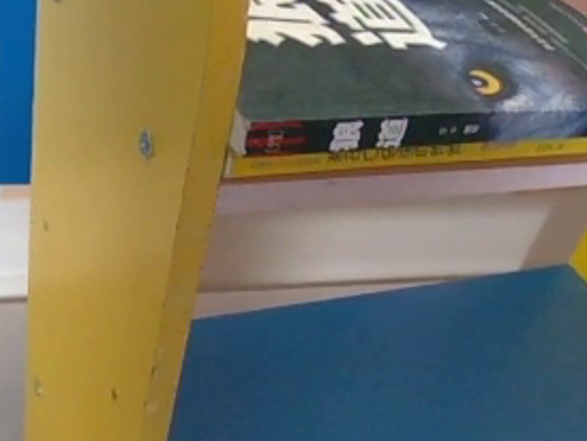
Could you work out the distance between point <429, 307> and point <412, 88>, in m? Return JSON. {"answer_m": 0.404}
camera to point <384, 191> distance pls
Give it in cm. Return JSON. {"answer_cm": 31.5}
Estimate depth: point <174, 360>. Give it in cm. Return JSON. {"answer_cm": 32.6}
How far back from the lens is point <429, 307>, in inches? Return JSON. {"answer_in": 27.1}
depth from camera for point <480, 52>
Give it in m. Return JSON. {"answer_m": 0.351}
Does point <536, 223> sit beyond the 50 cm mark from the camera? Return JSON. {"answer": true}
